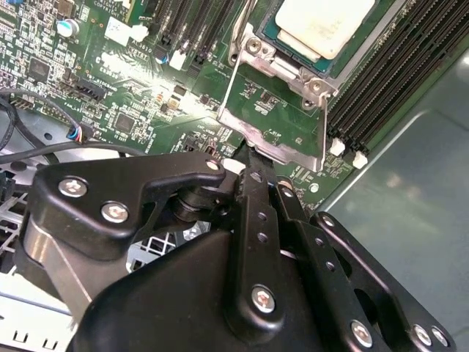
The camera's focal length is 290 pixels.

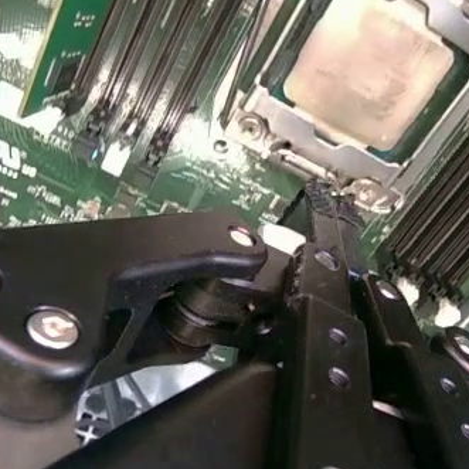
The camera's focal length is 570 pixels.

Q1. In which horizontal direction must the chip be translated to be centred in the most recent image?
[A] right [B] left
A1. B

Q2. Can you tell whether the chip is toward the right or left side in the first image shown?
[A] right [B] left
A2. B

